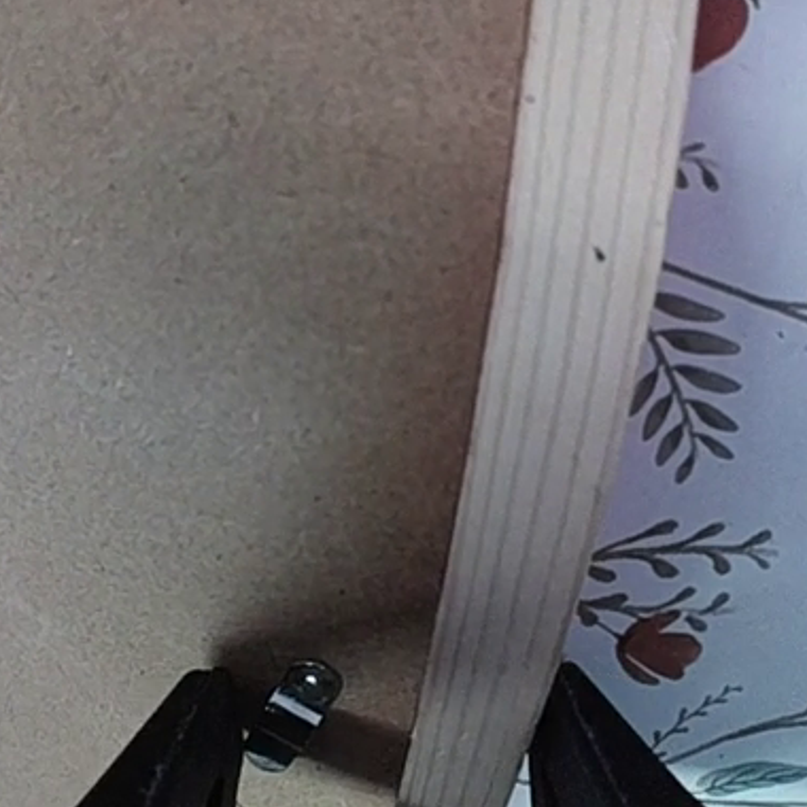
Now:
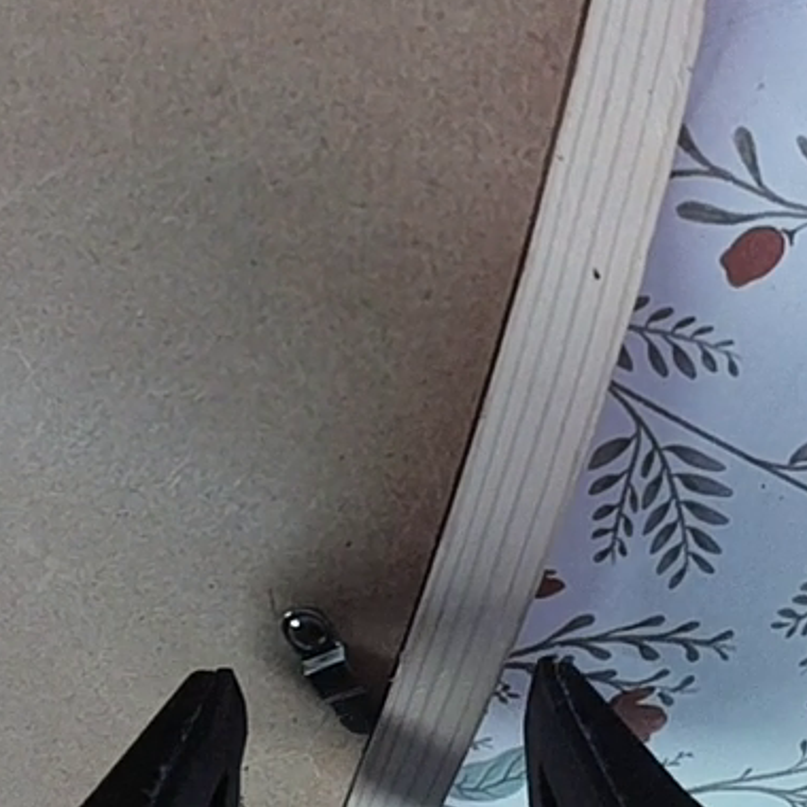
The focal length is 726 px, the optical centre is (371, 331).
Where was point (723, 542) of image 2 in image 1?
[738, 415]
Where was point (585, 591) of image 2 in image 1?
hidden
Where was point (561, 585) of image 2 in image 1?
hidden
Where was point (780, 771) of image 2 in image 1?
out of view
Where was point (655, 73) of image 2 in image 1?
moved
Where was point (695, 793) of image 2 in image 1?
[752, 732]
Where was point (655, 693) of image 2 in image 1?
[681, 618]
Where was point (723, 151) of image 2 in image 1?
out of view
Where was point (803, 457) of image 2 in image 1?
out of view
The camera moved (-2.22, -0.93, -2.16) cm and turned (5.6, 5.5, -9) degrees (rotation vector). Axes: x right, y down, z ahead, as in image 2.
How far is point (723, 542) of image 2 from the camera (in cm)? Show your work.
Same point in image 1: (738, 415)
Lens distortion: too large to triangulate
Depth by eye ~ 10.2 cm
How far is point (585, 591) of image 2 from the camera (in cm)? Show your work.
Same point in image 1: hidden, so can't triangulate
Depth by eye ~ 10.8 cm
